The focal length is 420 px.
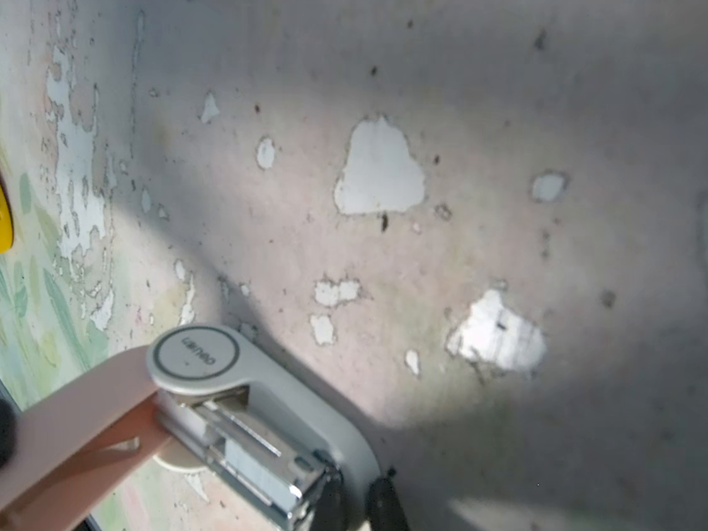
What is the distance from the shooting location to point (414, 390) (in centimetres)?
8.7

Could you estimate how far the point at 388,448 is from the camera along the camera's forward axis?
0.10 meters

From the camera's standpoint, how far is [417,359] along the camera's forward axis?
0.279 ft

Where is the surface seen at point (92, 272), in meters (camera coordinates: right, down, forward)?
(-0.114, 0.003, 0.185)

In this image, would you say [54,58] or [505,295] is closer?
[505,295]

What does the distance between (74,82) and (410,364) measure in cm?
15.6

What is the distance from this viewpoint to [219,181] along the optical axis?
113 millimetres

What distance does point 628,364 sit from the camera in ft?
0.20

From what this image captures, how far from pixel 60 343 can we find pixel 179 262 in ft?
0.52

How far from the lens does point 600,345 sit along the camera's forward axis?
2.50 inches

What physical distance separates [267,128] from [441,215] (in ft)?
0.15

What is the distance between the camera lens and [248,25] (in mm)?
94

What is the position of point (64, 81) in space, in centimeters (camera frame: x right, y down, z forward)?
(-10.9, -6.5, 15.9)

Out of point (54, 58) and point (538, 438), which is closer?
point (538, 438)

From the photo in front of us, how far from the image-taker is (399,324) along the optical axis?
8.6cm

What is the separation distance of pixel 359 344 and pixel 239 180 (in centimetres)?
4.9

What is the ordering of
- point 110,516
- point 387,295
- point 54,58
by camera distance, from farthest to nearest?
point 110,516 → point 54,58 → point 387,295

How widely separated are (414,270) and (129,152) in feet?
0.36

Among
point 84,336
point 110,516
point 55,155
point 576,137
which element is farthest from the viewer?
point 110,516

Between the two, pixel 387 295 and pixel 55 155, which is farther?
pixel 55 155

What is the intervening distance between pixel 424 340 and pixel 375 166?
3.3 centimetres

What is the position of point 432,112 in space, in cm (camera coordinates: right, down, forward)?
(1.3, -2.4, 7.2)

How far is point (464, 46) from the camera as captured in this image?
66 millimetres
